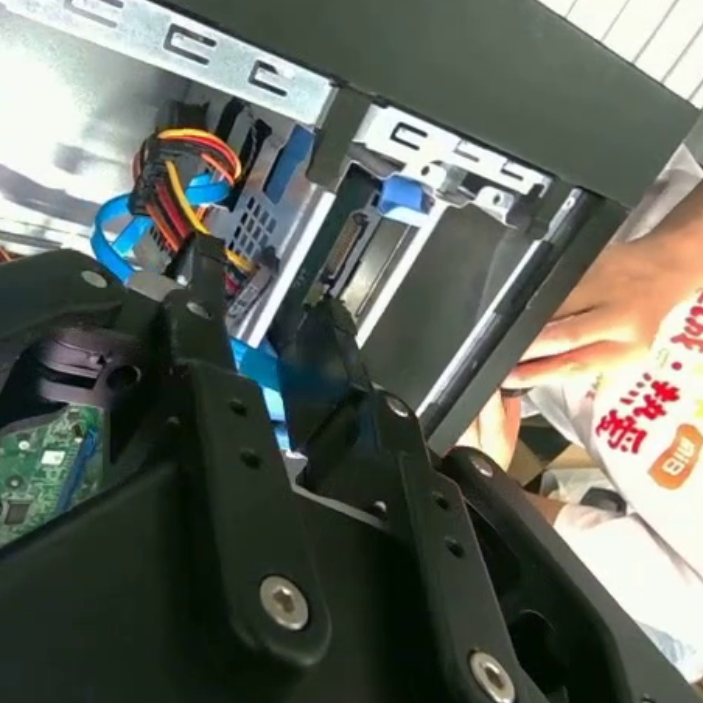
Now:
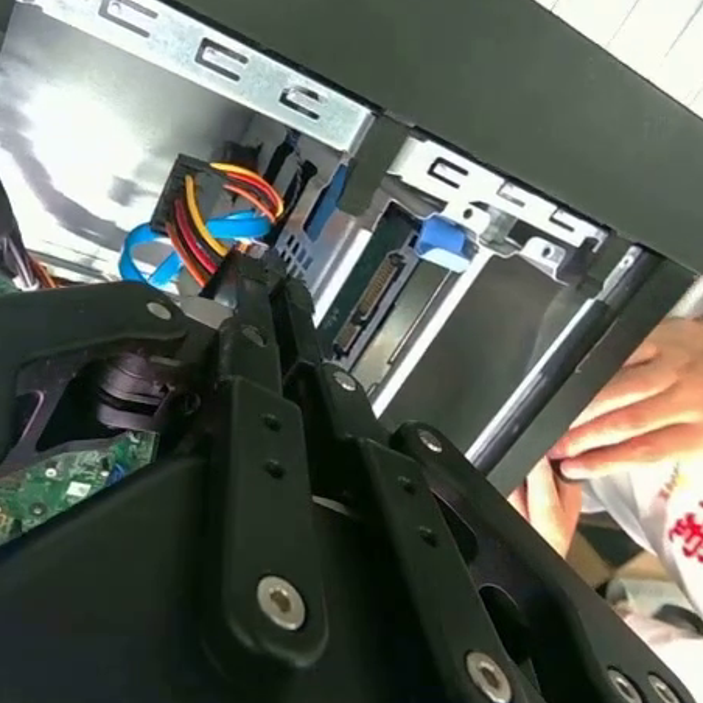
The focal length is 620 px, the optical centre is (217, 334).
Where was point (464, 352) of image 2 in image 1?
[420, 294]
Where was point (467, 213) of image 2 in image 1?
[424, 170]
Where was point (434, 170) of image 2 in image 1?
[396, 134]
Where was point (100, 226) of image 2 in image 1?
[48, 195]
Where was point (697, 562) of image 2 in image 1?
[620, 451]
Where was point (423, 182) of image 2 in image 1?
[386, 147]
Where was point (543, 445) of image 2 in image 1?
[498, 376]
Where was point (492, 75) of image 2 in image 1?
[448, 40]
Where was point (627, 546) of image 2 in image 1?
[558, 441]
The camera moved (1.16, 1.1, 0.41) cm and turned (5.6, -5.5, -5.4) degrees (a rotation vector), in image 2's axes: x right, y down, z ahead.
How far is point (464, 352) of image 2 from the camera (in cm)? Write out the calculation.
In image 1: (420, 294)
Lens distortion: small
Without the rotation = (420, 294) rotated by (-5.6, 5.5, 5.4) degrees = (488, 377)
Parallax in y = 377 - 352 = 25 px
Pixels from centre = 377 - 334 = 43 px
Depth = (focal length * move down - pixels from centre * move ahead) / parallax = (620 * 1.1 - 43 * 0.41) / 25 = (682 - 17.63) / 25 = 664.37 / 25 = 26.6 cm
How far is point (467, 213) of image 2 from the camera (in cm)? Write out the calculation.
In image 1: (424, 170)
Lens distortion: small
Without the rotation = (424, 170) rotated by (-5.6, 5.5, 5.4) degrees = (500, 252)
Parallax in y = 252 - 213 = 39 px
Pixels from centre = 252 - 334 = -82 px
Depth = (focal length * move down - pixels from centre * move ahead) / parallax = (620 * 1.1 - (-82) * 0.41) / 39 = (682 - (-33.62)) / 39 = 715.62 / 39 = 18.3 cm
